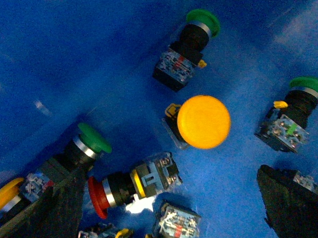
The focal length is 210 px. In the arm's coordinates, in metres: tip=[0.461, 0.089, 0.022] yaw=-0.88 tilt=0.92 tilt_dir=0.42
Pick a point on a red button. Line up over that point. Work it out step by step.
Red button: pixel (117, 190)
Where the gripper would land: (123, 184)
Gap right in the image ~ -0.004 m
Gap up in the image ~ -0.005 m
Image right, in the arm's axes = (cos(yaw), sin(yaw)) = (cos(-0.88), sin(-0.88)) = (0.637, -0.771)
Image up, in the arm's axes = (-sin(yaw), cos(yaw)) = (0.771, 0.637)
Move = gap right * image right + gap up * image up = -0.004 * (0.637, -0.771) + (-0.005) * (0.771, 0.637) = (-0.006, 0.000) m
New position = tip + move = (0.461, 0.089) + (-0.006, 0.000) = (0.455, 0.089) m
Distance to move = sqrt((-0.006)**2 + 0.000**2) = 0.006 m
Lined up before the move (within 0.02 m)? 0.006 < 0.02, so yes
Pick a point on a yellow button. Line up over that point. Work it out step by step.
Yellow button: pixel (203, 121)
Where the gripper would land: (123, 184)
Gap right in the image ~ 0.036 m
Gap up in the image ~ 0.038 m
Image right, in the arm's axes = (cos(yaw), sin(yaw)) = (cos(-0.88), sin(-0.88)) = (0.637, -0.771)
Image up, in the arm's axes = (-sin(yaw), cos(yaw)) = (0.771, 0.637)
Move = gap right * image right + gap up * image up = 0.036 * (0.637, -0.771) + 0.038 * (0.771, 0.637) = (0.052, -0.004) m
New position = tip + move = (0.461, 0.089) + (0.052, -0.004) = (0.513, 0.085) m
Distance to move = sqrt(0.052**2 + (-0.004)**2) = 0.052 m
Lined up before the move (within 0.02 m)? 0.052 >= 0.02, so no
